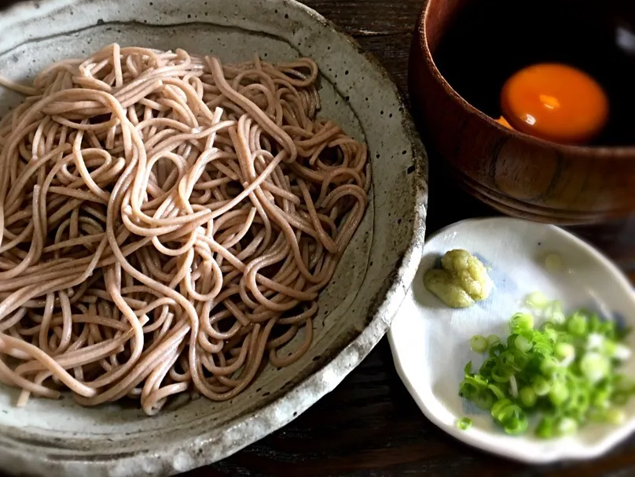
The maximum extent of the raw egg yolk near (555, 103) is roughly 44 mm.
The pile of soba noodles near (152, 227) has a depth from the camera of 287 mm.
